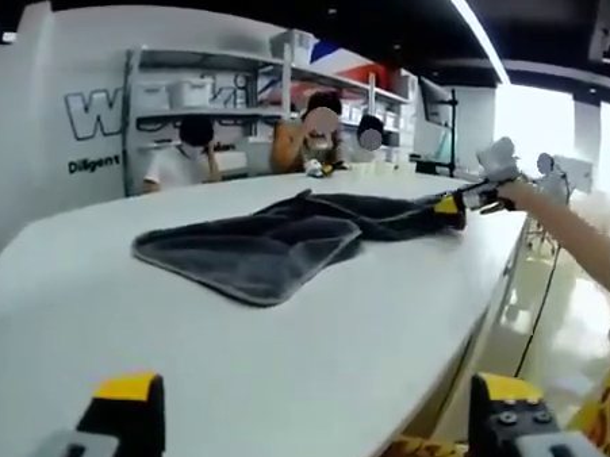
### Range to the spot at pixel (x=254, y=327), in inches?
11.0 inches

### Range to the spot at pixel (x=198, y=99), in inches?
93.7 inches

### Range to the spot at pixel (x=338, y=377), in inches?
8.3 inches

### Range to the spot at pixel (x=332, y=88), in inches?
156.4 inches

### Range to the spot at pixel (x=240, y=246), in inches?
17.6 inches

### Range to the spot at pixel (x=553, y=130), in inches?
153.7 inches

